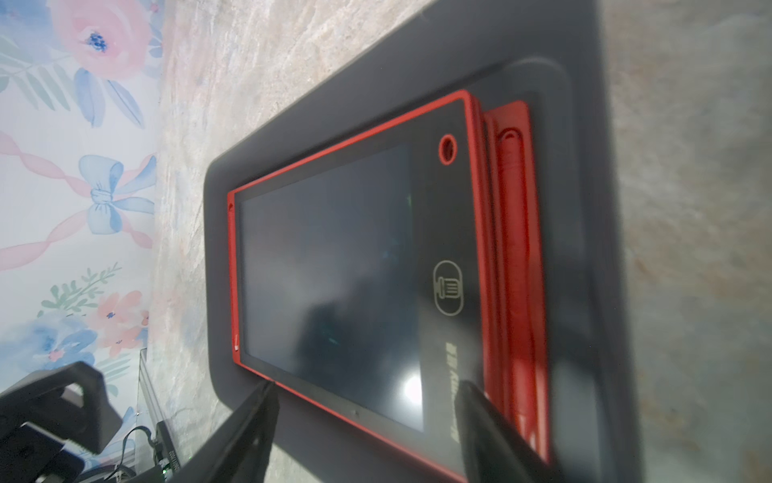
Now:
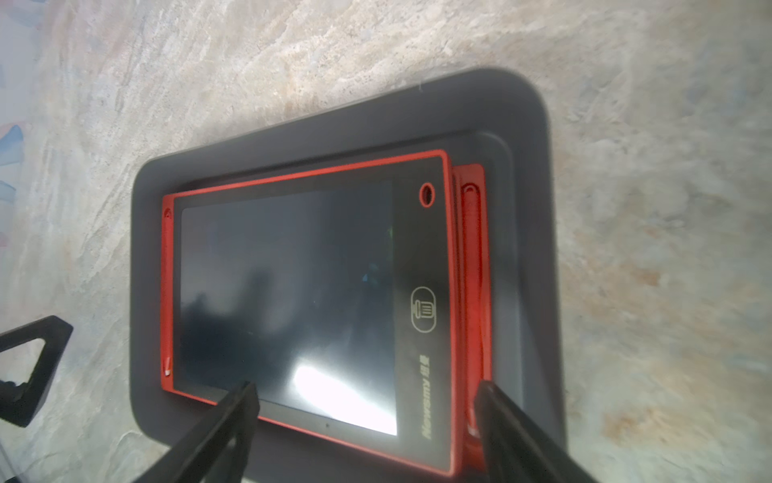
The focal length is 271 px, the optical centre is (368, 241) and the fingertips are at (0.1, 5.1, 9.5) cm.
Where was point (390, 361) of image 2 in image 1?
[414, 347]
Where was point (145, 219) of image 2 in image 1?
[215, 216]
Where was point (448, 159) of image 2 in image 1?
[473, 101]
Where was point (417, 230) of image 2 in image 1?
[438, 193]
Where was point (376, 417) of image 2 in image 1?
[400, 409]
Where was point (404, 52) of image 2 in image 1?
out of view
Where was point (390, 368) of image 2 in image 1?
[415, 355]
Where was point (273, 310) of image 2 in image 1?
[315, 291]
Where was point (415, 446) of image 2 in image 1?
[439, 447]
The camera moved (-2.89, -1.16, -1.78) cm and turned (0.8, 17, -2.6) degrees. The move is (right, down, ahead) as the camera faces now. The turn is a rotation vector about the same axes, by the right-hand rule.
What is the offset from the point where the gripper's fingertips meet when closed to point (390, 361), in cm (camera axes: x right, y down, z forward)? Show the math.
Same point in image 1: (414, 347)
Lens distortion: small
Without the rotation = (414, 347) rotated by (-0.8, -17, 2.6) degrees = (328, 351)
Parallax in x = 328 - 390 = -62 px
Pixels from centre = 328 - 368 = -40 px
Depth = (focal length * move right - pixels from centre * move ahead) / parallax = (271 * (-2.89) - (-40) * (-1.78)) / (-62) = (-783.19 - 71.2) / (-62) = -854.39 / (-62) = 13.8 cm
Right of the camera: about 1.1 cm
Down from the camera: about 5.7 cm
From the fingertips = (right, down, depth) - fingertips = (1.1, 5.7, 13.8) - (0.1, 5.1, 9.5) = (1.0, 0.6, 4.3) cm
Between the fingers? no
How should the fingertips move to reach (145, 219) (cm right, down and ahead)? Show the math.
Same point in image 1: (215, 216)
Lens distortion: small
Without the rotation = (215, 216) rotated by (-0.8, -17, 2.6) degrees = (85, 203)
Parallax in x = 85 - 145 = -60 px
Pixels from centre = 85 - 368 = -283 px
Depth = (focal length * move right - pixels from centre * move ahead) / parallax = (271 * (-2.89) - (-283) * (-1.78)) / (-60) = (-783.19 - 503.74) / (-60) = -1286.93 / (-60) = 21.4 cm
Right of the camera = (x - centre x) * depth / focal length = (145 - 368) * 21.4 / 271 = -17.6 cm
Down from the camera = (y - centre y) * depth / focal length = (219 - 241) * 21.4 / 271 = -1.7 cm
From the fingertips = (right, down, depth) - fingertips = (-17.6, -1.7, 21.4) - (0.1, 5.1, 9.5) = (-17.7, -6.8, 11.9) cm
Between the fingers? no
